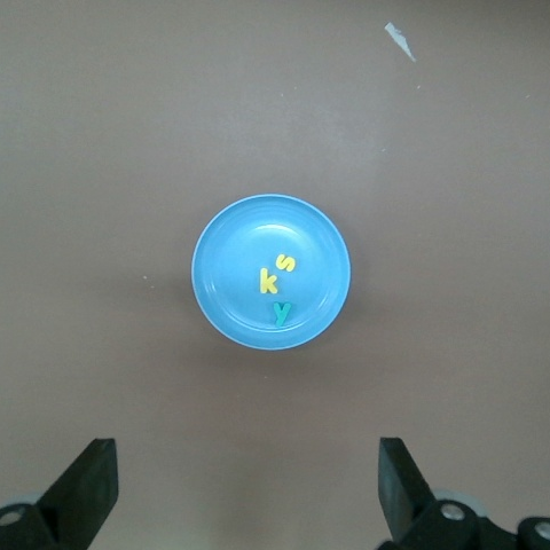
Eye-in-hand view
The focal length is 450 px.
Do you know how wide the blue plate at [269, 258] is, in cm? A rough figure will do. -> 20 centimeters.
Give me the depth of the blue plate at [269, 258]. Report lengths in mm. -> 569 millimeters.
